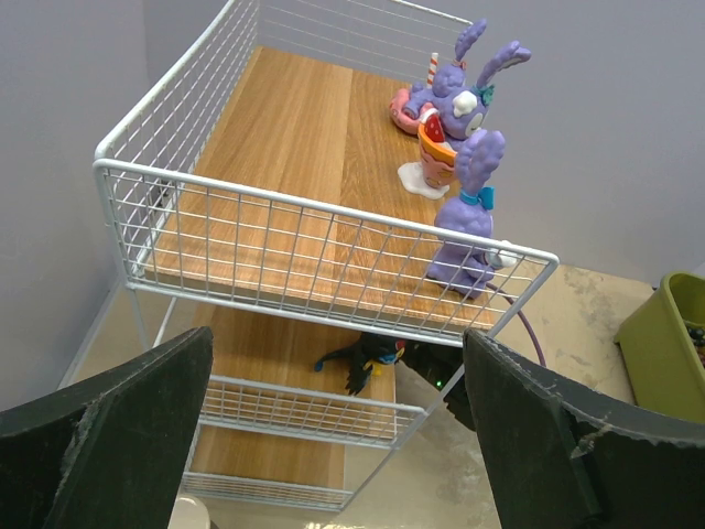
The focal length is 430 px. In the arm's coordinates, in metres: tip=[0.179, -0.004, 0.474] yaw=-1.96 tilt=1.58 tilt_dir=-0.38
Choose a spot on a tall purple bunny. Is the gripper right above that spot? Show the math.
Tall purple bunny: pixel (461, 105)
Going straight down, the gripper lands at: (310, 405)
Gap right in the picture ≈ 0.066 m
Gap up in the picture ≈ 0.163 m
Picture right, in the arm's axes = (cos(yaw), sin(yaw)) = (cos(-1.96), sin(-1.96)) = (-0.379, -0.925)
Picture up, in the arm's axes = (-sin(yaw), cos(yaw)) = (0.925, -0.379)
Move = gap right × picture right + gap up × picture up = 0.066 × (-0.379, -0.925) + 0.163 × (0.925, -0.379) = (0.126, -0.123) m
New position = tip + move = (0.179, -0.004) + (0.126, -0.123) = (0.305, -0.127) m
Length of the move = √(0.126² + (-0.123)²) = 0.176 m
Lined up (within 0.02 m)? 0.176 ≥ 0.02, so no
